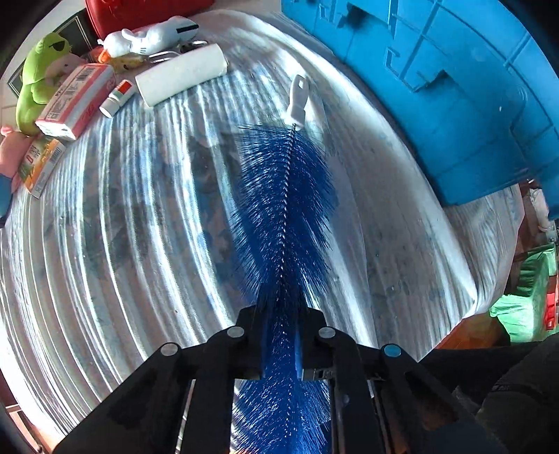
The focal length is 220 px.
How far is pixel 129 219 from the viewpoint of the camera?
15.7 centimetres

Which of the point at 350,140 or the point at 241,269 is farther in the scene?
the point at 350,140

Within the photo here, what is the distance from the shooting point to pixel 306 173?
147 mm

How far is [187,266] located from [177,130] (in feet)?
0.44

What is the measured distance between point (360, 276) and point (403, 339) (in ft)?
0.23

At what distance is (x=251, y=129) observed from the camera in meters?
0.18

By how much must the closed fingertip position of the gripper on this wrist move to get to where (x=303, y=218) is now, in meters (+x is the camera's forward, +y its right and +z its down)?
(0.004, 0.015, -0.046)

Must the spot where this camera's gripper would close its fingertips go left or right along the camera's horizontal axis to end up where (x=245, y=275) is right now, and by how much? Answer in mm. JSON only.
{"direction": "left", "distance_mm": 24}

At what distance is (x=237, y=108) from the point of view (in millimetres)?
179

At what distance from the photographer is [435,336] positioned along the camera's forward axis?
5.77 inches

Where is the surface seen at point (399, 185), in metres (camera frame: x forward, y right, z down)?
(0.173, 0.111, -0.046)

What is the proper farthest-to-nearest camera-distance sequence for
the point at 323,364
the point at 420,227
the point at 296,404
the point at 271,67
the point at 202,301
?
1. the point at 271,67
2. the point at 420,227
3. the point at 202,301
4. the point at 296,404
5. the point at 323,364

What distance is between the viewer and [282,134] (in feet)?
0.57

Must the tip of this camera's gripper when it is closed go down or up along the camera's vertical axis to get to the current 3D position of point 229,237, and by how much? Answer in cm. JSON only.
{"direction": "up", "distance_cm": 3.4}

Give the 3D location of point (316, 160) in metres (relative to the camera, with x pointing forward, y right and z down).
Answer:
(0.166, 0.031, -0.062)

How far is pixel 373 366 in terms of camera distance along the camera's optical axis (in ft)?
0.20

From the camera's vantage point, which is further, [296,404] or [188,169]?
[188,169]

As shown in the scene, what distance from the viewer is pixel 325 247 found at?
15.1cm

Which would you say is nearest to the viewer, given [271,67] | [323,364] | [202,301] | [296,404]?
[323,364]

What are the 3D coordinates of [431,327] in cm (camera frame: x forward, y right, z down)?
(14.7, 14.0, 8.4)

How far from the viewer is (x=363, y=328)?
144 millimetres

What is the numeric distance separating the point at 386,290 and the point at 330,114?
0.17m

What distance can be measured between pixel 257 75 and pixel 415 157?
7.71 inches

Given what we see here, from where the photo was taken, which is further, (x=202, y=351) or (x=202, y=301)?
(x=202, y=301)

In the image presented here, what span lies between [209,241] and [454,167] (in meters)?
0.23

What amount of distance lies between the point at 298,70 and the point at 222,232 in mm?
198

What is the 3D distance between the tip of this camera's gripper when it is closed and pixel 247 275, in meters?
0.03
